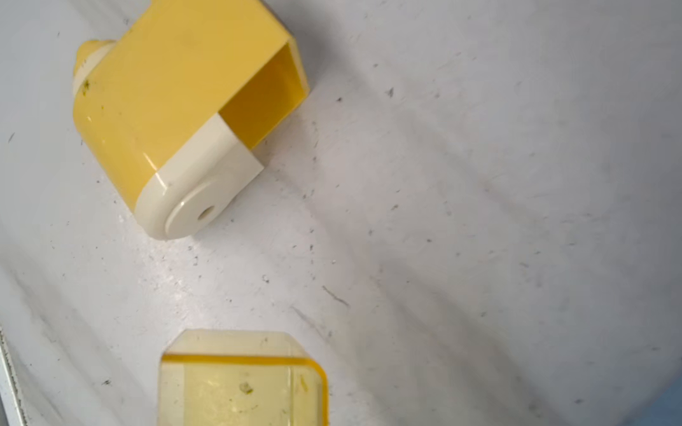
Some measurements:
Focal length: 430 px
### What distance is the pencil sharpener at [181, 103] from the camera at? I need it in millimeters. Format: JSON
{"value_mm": 146}

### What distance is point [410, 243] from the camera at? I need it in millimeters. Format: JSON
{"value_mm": 183}

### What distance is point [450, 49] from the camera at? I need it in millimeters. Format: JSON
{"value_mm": 192}

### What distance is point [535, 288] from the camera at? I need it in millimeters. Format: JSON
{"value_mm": 179}

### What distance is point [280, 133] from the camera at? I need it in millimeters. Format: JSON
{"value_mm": 190}

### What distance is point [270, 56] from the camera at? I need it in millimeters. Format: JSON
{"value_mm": 146}

